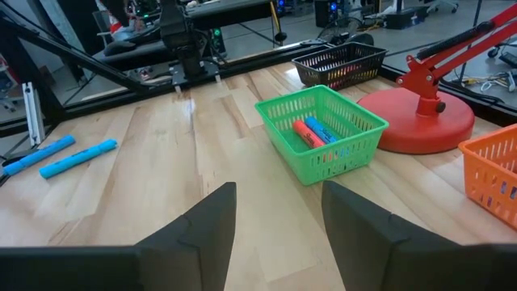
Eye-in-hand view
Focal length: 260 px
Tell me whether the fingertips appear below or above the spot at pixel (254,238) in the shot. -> Above
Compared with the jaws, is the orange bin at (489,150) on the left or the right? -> Right
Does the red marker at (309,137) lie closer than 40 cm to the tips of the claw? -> Yes
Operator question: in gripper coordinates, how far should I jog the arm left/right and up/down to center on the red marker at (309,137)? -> 6.2 cm to the right / 5.6 cm down
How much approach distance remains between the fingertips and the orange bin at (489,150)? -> About 13.2 cm
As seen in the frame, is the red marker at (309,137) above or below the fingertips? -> Above
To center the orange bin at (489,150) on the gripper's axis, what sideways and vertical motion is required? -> 20.9 cm to the right / 3.3 cm down
